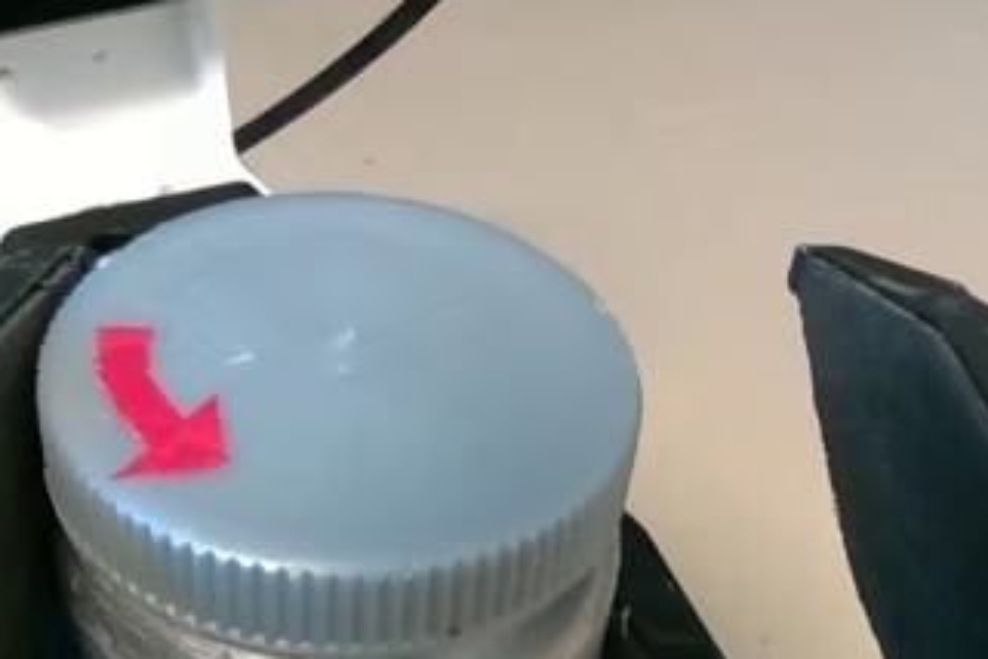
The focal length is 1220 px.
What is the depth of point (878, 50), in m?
0.608
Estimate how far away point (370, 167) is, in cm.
54.1
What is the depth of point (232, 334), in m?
0.103
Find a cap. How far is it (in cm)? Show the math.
Position in the image: (337, 392)
Edges: (41, 426), (635, 426)
Apparent size = 635 - 41 = 594 px
Physical size ~ 4.7 cm
Depth = focal length * physical size / apparent size = 1220 * 4.7 / 594 = 9.7 cm
